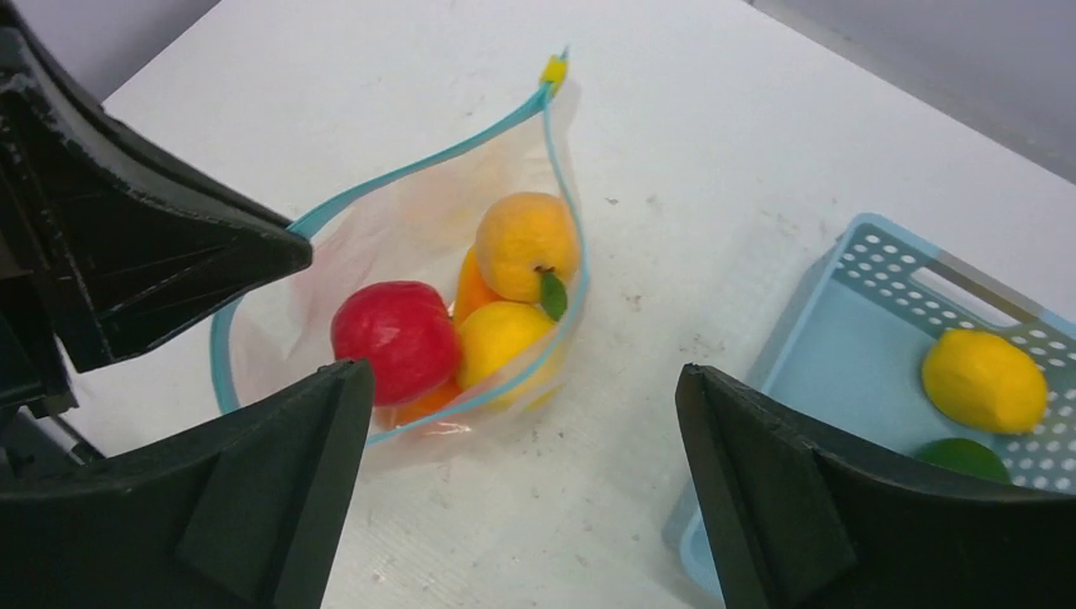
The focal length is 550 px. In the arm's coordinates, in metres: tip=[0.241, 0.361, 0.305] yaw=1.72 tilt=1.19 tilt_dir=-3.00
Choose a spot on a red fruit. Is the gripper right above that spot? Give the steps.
Red fruit: pixel (393, 330)
Where the gripper would land: (523, 447)
Gap right in the picture ≈ -0.071 m
Gap up in the picture ≈ 0.052 m
Picture right, in the arm's axes = (cos(yaw), sin(yaw)) = (cos(1.72), sin(1.72)) = (-0.149, 0.989)
Picture up, in the arm's axes = (-sin(yaw), cos(yaw)) = (-0.989, -0.149)
Move = gap right × picture right + gap up × picture up = -0.071 × (-0.149, 0.989) + 0.052 × (-0.989, -0.149) = (-0.041, -0.078) m
Target = tip + move = (0.241, 0.361) + (-0.041, -0.078) = (0.200, 0.283) m
Length of the move = √((-0.041)² + (-0.078)²) = 0.088 m
Lined up (within 0.02 m)? 0.088 ≥ 0.02, so no
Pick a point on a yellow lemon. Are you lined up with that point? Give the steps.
Yellow lemon: pixel (984, 381)
Where the gripper would land: (523, 447)
Gap right in the picture ≈ 0.335 m
Gap up in the picture ≈ 0.041 m
Picture right, in the arm's axes = (cos(yaw), sin(yaw)) = (cos(1.72), sin(1.72)) = (-0.149, 0.989)
Picture up, in the arm's axes = (-sin(yaw), cos(yaw)) = (-0.989, -0.149)
Move = gap right × picture right + gap up × picture up = 0.335 × (-0.149, 0.989) + 0.041 × (-0.989, -0.149) = (-0.090, 0.325) m
Target = tip + move = (0.241, 0.361) + (-0.090, 0.325) = (0.151, 0.686) m
Length of the move = √((-0.090)² + 0.325²) = 0.337 m
Lined up (within 0.02 m)? 0.337 ≥ 0.02, so no
